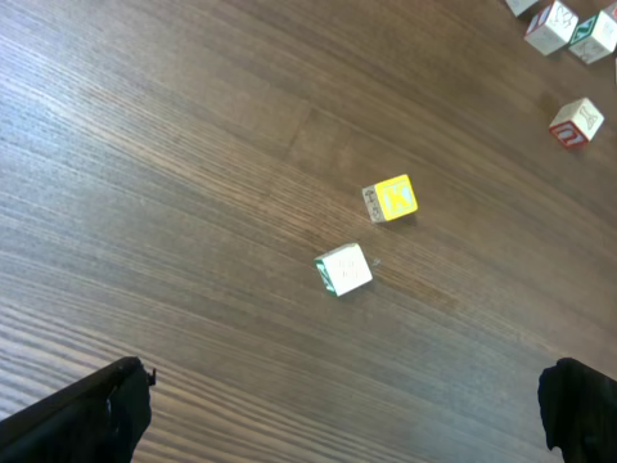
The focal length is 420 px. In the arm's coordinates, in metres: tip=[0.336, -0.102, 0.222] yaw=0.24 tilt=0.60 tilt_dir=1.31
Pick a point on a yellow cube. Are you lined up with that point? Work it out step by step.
Yellow cube: pixel (390, 199)
Going straight down, the gripper lands at: (254, 294)
Gap right in the picture ~ 0.097 m
Gap up in the picture ~ 0.073 m
Picture right, in the arm's axes = (cos(yaw), sin(yaw)) = (cos(0.24), sin(0.24)) = (0.971, 0.238)
Picture up, in the arm's axes = (-sin(yaw), cos(yaw)) = (-0.238, 0.971)
Move = gap right * picture right + gap up * picture up = 0.097 * (0.971, 0.238) + 0.073 * (-0.238, 0.971) = (0.077, 0.094) m
Target = tip + move = (0.336, -0.102) + (0.077, 0.094) = (0.413, -0.008) m
Length of the move = sqrt(0.077**2 + 0.094**2) = 0.122 m
Lined up (within 0.02 m)? 0.122 >= 0.02, so no
